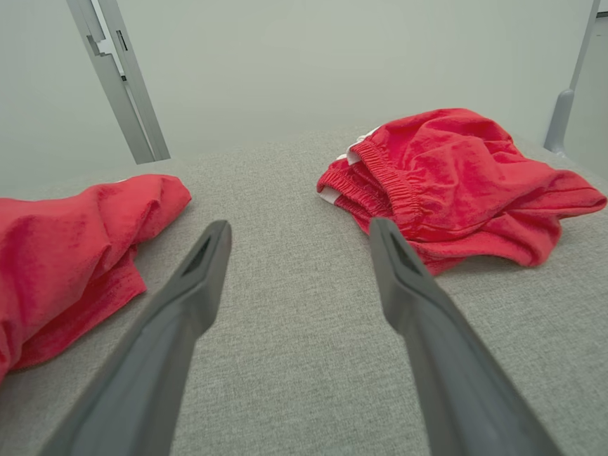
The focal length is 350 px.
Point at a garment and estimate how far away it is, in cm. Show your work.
Position in the image: (436, 173)
Opposite edges: (364, 136), (550, 252)
Span in pixels = √((550 − 364)² + (252 − 136)²) = 219 px
Actual span ≈ 15.2 cm
Distance = focal length × actual span / span in pixels = 350 × 15.2 / 219 = 24.3 cm
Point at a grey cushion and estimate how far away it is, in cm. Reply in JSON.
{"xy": [604, 327], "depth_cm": 18.7}
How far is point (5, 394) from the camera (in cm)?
19.3
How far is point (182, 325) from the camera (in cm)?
7.4
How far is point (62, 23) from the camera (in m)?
0.594
